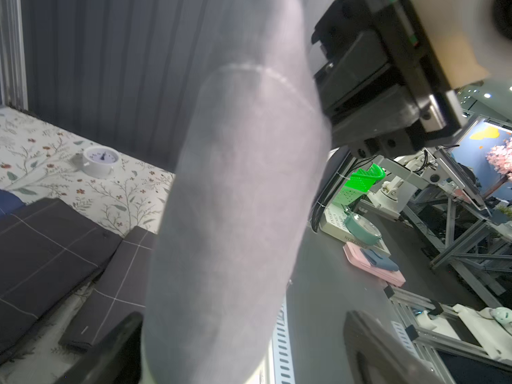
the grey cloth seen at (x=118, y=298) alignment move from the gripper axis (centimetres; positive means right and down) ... [-20.0, 21.7]
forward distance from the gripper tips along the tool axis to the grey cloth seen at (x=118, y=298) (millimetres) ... 192
